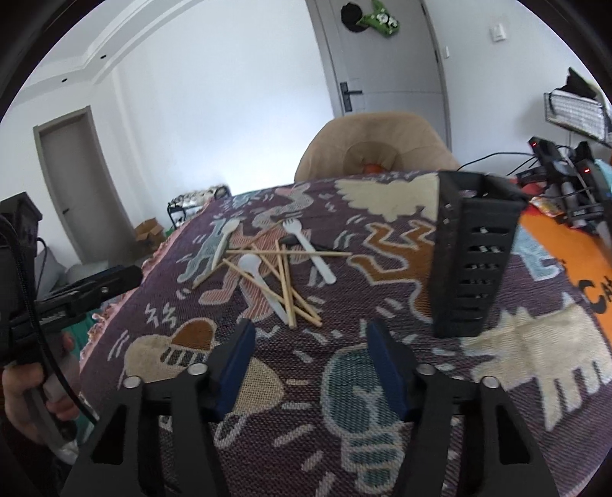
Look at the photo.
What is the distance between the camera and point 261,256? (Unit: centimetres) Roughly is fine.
about 32 cm
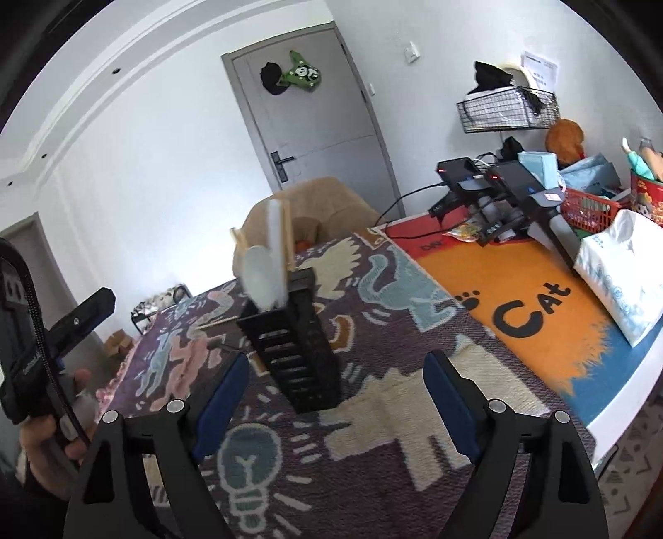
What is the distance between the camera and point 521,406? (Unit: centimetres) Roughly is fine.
about 15 cm
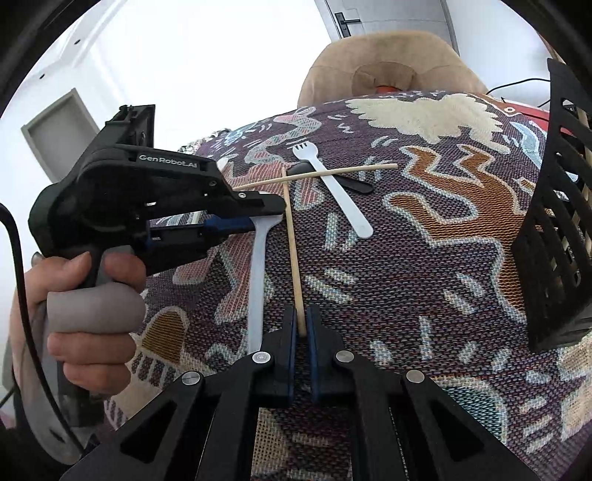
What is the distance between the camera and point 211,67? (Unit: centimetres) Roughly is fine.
about 117 cm
